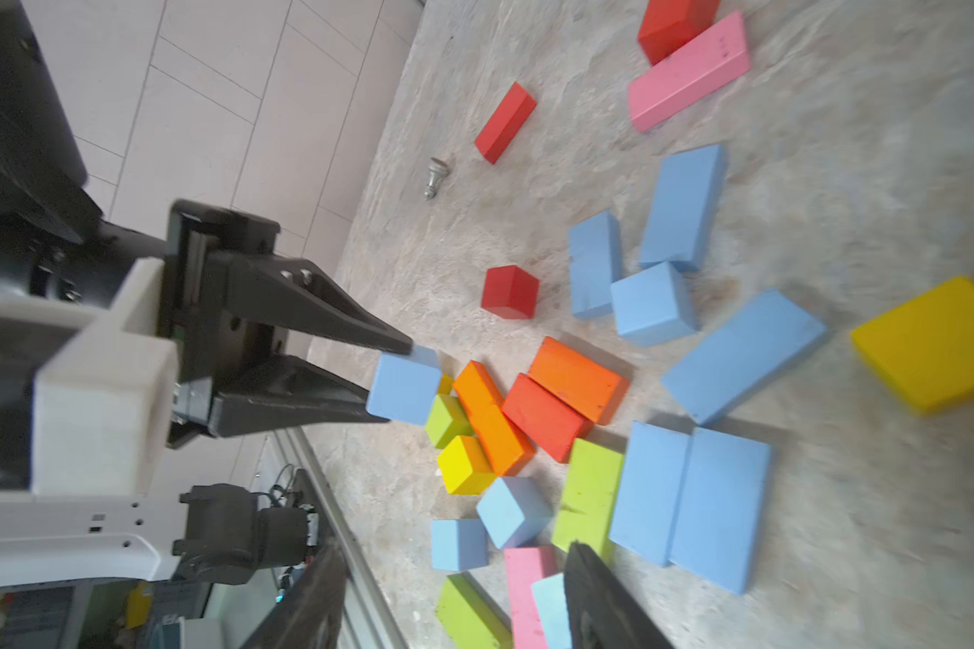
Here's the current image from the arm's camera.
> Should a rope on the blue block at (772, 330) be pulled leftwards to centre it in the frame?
yes
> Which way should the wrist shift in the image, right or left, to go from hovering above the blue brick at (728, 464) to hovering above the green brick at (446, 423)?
left
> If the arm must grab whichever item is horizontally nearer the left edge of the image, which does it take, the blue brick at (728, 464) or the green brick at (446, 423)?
the green brick
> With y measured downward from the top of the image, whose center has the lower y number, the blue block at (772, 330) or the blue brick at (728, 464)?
the blue block
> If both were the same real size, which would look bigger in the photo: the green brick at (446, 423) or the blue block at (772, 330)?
the blue block
